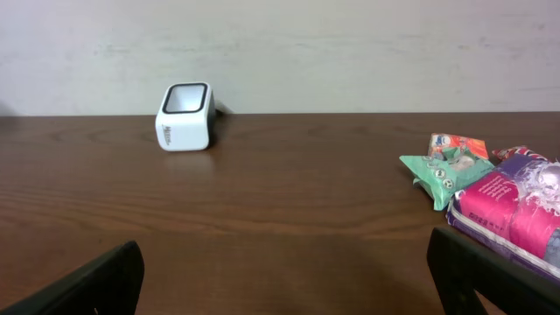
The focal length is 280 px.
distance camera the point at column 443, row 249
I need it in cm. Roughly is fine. 9
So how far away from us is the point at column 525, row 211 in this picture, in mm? 267
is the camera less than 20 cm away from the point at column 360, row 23 No.
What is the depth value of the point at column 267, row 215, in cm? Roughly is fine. 35
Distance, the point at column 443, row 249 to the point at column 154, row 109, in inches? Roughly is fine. 26
